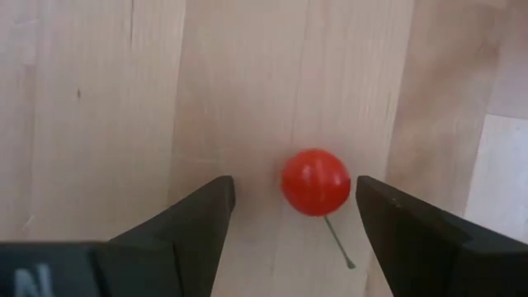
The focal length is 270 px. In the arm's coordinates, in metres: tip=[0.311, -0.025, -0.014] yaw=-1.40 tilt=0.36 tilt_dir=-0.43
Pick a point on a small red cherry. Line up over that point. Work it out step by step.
Small red cherry: pixel (314, 181)
Spot straight below the gripper: (289, 192)
Offset right in the picture ≈ 0.003 m
Offset up in the picture ≈ 0.008 m
Picture right, in the arm's axes = (cos(yaw), sin(yaw)) = (cos(-1.40), sin(-1.40)) = (0.170, -0.985)
Picture up, in the arm's axes = (-sin(yaw), cos(yaw)) = (0.985, 0.170)
Move = offset right * picture right + offset up * picture up = 0.003 * (0.170, -0.985) + 0.008 * (0.985, 0.170) = (0.008, -0.002) m
Goal = tip + move = (0.311, -0.025) + (0.008, -0.002) = (0.319, -0.027) m
Distance to move = sqrt(0.008^2 + (-0.002)^2) = 0.008 m
Lined up before the move (within 0.02 m)? 0.008 < 0.02, so yes
